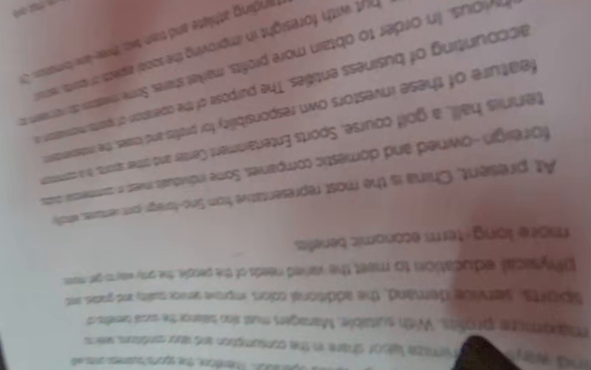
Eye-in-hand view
the spot at pixel column 91, row 221 camera distance (millimeters):
146
the spot at pixel column 441, row 55 observed depth (millimeters):
103
closer to camera (the spot at pixel column 282, row 61 vs the spot at pixel column 139, row 335):
spot at pixel column 282, row 61
estimated depth of the spot at pixel column 377, row 258 (millimeters):
121
